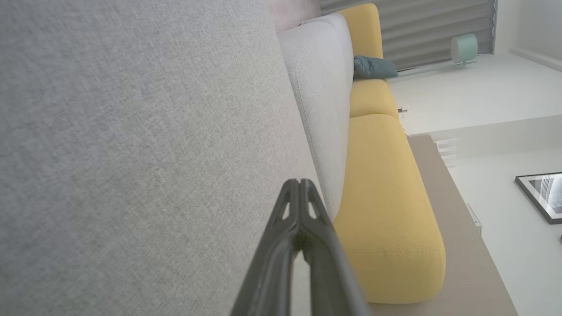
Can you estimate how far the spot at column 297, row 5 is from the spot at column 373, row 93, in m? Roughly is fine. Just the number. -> 0.99
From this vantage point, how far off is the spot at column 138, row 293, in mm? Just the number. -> 130
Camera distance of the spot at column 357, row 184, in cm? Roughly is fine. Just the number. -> 104
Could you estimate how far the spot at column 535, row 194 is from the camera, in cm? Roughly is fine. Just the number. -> 134
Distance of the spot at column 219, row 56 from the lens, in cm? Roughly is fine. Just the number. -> 22
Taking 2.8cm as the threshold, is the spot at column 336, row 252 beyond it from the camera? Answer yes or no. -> Yes
